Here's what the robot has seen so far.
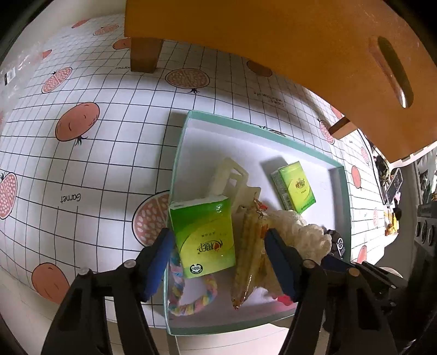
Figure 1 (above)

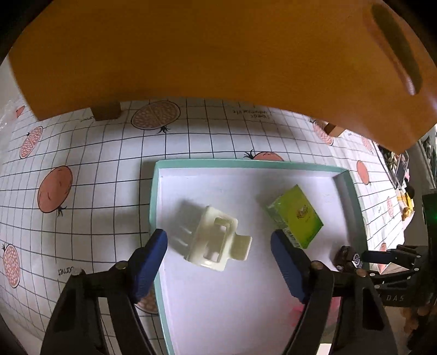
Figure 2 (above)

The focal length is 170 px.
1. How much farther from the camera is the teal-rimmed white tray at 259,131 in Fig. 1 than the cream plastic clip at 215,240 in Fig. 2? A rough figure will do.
6 cm
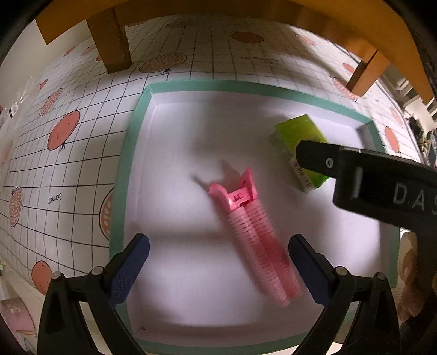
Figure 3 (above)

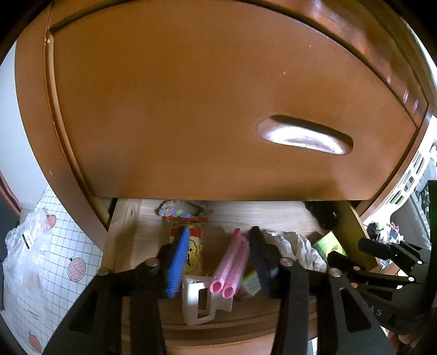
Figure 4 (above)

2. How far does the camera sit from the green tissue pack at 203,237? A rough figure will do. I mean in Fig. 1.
about 13 cm
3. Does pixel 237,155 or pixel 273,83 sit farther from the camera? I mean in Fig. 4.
pixel 237,155
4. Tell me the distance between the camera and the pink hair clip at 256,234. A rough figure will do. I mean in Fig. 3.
about 12 cm
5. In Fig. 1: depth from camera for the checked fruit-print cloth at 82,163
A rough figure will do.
about 15 cm
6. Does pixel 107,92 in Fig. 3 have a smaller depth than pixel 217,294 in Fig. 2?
no
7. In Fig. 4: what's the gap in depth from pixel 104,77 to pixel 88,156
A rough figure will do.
about 3 cm
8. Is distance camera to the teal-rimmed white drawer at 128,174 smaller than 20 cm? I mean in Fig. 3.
yes
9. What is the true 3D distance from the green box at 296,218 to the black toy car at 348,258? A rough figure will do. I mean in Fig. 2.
about 12 cm
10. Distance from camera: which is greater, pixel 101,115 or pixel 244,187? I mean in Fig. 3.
pixel 101,115
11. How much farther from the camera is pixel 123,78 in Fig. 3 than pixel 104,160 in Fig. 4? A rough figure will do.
8 cm
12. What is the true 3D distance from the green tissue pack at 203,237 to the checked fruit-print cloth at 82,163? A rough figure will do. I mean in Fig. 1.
about 17 cm
